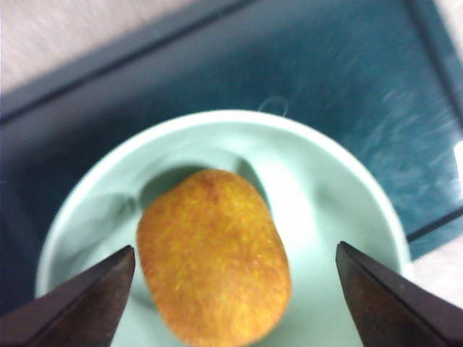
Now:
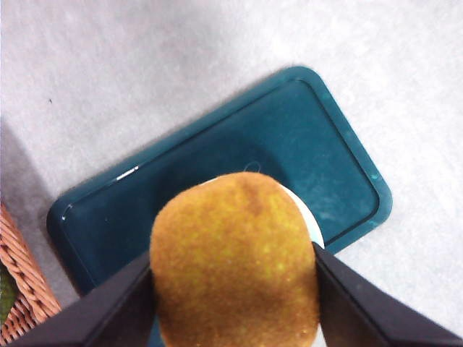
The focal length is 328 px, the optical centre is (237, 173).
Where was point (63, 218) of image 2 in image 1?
out of view
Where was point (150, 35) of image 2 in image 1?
out of view
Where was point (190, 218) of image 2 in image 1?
moved
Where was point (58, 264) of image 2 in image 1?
out of view
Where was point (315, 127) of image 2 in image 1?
[392, 43]
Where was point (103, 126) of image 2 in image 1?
[6, 12]
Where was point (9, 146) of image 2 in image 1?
out of view
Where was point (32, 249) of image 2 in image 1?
out of view
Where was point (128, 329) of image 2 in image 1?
on the gripper
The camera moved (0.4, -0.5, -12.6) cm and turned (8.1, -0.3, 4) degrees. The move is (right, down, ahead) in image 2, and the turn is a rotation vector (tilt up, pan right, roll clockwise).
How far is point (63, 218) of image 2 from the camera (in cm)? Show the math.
Match in image 1: out of view, so can't triangulate
Depth by eye: about 27.7 cm
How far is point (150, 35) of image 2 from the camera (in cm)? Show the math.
Match in image 1: out of view, so can't triangulate
Depth by eye: about 30.2 cm
